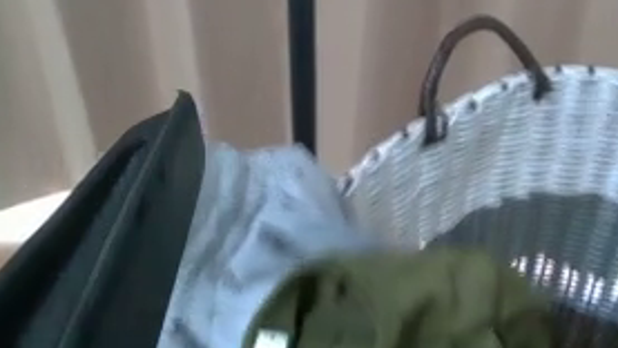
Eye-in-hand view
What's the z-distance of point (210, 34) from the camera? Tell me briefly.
From where the picture was taken, point (210, 34) is about 94 cm away.
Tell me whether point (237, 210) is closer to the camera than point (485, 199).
Yes.
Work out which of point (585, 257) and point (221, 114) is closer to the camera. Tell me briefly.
Between point (585, 257) and point (221, 114), the one that comes first in depth is point (585, 257).
